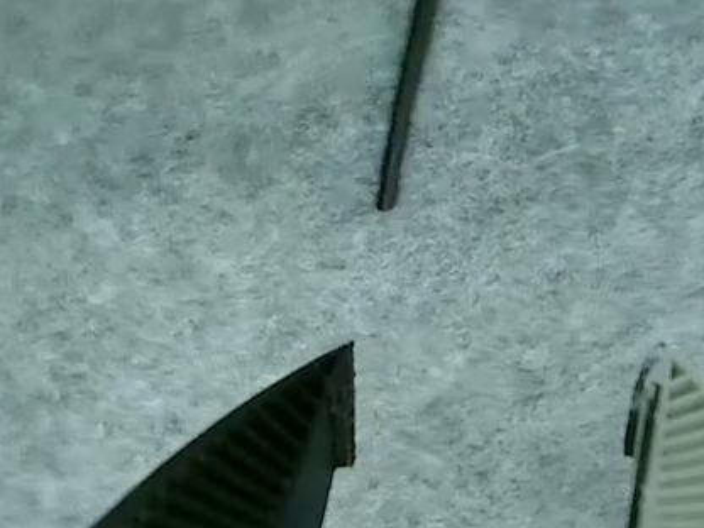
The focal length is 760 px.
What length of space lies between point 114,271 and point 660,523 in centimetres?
12.3

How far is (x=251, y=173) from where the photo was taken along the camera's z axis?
6.14 inches

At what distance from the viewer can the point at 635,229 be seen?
15.7 cm

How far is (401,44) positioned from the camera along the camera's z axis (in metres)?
0.14

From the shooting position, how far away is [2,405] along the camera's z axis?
0.617ft

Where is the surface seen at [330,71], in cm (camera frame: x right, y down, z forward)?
(-0.4, -3.6, 14.5)

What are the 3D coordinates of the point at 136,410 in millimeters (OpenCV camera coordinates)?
(-51, 35, 186)

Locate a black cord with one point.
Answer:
[418,38]

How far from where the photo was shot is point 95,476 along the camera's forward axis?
19.7 centimetres

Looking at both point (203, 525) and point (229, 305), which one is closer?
point (203, 525)

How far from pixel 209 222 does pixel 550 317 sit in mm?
77

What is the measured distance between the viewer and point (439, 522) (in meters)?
0.20

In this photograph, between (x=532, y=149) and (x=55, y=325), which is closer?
(x=532, y=149)

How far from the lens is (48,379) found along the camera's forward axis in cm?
18.4

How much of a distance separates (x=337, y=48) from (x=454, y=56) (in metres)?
0.02

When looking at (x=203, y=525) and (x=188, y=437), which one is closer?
(x=203, y=525)

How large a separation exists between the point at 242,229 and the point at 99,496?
8.7 cm

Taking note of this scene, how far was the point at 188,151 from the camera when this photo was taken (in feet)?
0.51
